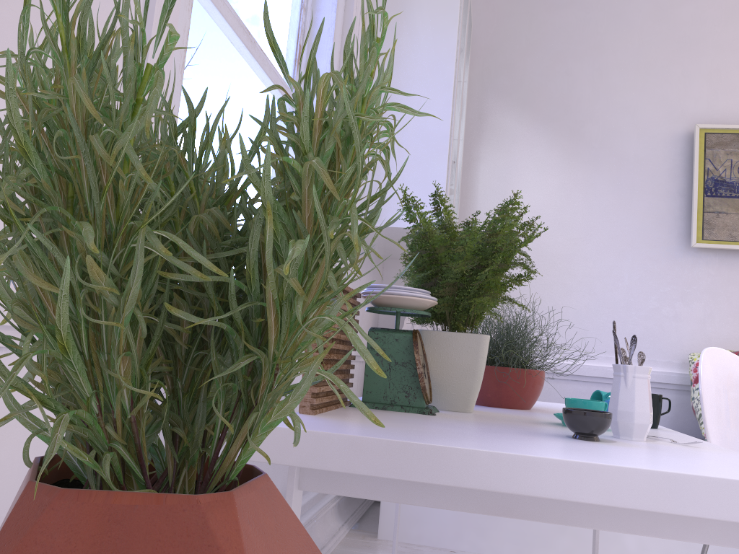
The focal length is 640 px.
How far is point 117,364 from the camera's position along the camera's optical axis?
0.22m

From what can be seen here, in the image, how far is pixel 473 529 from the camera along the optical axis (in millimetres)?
2508

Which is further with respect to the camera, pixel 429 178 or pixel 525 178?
pixel 525 178

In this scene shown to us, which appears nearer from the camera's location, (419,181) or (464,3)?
(419,181)

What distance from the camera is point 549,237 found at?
3341 millimetres

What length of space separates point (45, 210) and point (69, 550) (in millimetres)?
111

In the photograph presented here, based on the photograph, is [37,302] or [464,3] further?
[464,3]

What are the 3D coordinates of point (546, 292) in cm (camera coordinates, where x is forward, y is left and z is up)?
(331, -92, -8)

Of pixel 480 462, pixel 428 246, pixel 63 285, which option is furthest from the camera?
pixel 428 246

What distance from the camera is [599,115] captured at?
11.1 ft

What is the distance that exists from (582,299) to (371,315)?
1.08m

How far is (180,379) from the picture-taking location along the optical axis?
0.91 ft

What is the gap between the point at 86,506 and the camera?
214 millimetres

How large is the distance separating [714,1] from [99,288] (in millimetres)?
3948

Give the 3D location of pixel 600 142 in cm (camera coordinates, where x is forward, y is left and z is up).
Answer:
(336, -121, 71)

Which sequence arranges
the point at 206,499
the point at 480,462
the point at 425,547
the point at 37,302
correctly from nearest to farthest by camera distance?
the point at 206,499
the point at 37,302
the point at 480,462
the point at 425,547

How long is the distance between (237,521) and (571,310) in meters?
3.23

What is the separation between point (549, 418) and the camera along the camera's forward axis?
57.5 inches

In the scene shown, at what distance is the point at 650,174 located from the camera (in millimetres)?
3293

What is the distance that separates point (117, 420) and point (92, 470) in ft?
0.07

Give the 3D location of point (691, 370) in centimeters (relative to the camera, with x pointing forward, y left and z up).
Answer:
(300, -151, -44)

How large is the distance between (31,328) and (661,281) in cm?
339

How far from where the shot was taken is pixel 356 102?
0.81 ft
